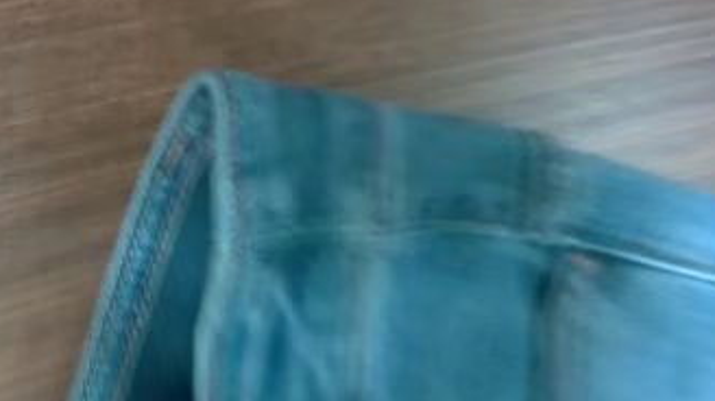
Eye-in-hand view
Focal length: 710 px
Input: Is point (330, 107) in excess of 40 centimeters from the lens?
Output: no
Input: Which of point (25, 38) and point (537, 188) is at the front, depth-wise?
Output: point (25, 38)
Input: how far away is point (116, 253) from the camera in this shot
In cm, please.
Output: roughly 15.0 centimeters
